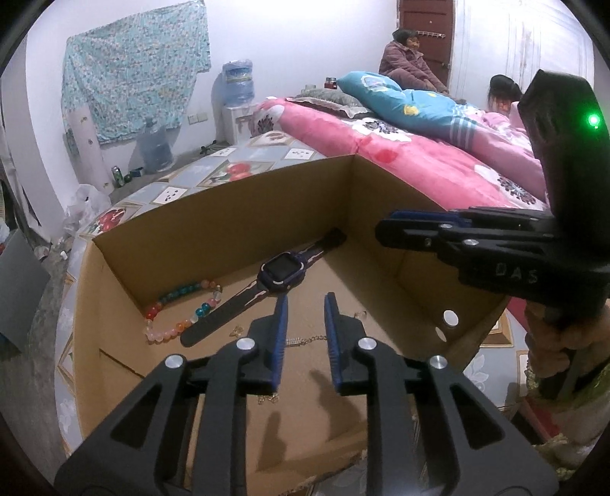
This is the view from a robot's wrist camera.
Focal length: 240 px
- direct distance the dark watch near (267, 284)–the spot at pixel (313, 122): 21.1in
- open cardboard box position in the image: (236, 214)
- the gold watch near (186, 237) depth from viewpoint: no gold watch in this image
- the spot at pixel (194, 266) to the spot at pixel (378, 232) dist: 7.5in
